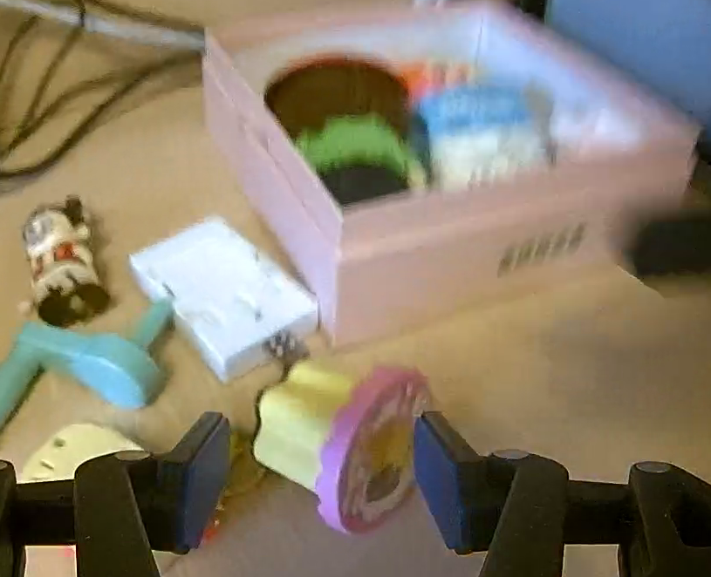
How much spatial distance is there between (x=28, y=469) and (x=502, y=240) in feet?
0.647

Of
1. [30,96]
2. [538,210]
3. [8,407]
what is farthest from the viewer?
[30,96]

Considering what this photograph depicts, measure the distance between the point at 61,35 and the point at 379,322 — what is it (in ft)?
0.953

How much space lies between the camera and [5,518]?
0.076 m

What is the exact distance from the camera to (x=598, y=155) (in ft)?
0.843

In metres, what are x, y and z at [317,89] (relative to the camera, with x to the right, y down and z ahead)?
(-0.018, -0.098, 0.310)

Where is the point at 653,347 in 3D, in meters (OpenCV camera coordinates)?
(0.134, 0.027, 0.270)

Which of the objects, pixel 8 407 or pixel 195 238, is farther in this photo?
pixel 195 238

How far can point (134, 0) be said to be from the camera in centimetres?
38.2

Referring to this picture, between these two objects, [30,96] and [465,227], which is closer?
[465,227]

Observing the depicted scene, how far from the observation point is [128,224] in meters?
0.319

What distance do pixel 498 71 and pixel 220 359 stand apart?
0.285m

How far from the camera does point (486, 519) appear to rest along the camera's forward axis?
0.096 metres

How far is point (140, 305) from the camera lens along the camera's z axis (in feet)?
0.908

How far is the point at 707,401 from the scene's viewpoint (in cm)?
24.8

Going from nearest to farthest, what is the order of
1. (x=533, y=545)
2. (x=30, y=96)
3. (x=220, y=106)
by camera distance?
(x=533, y=545), (x=220, y=106), (x=30, y=96)

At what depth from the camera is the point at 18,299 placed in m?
0.276

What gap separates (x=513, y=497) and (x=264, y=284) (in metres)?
0.189

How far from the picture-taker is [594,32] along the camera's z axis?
395mm

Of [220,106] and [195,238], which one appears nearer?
[195,238]

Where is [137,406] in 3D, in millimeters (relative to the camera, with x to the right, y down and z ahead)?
(-81, 45, 232)

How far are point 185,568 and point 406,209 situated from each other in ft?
0.470

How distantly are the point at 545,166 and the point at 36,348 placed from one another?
0.213 m
